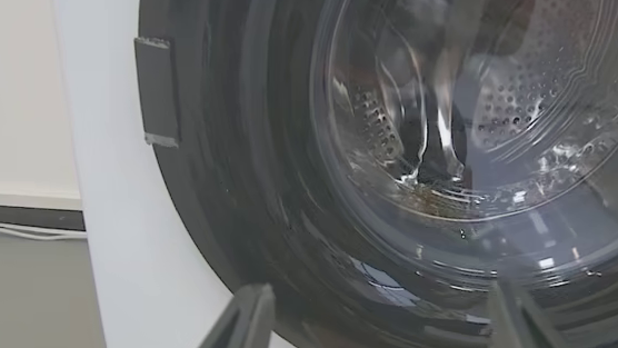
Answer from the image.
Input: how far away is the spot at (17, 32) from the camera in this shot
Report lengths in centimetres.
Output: 100.3
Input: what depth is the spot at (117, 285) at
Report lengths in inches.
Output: 16.5
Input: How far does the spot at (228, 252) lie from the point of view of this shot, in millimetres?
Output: 374
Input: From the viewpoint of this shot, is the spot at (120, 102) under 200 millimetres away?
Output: no
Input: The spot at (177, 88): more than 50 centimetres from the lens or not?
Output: no
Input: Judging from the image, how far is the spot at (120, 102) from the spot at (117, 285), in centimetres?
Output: 14.4
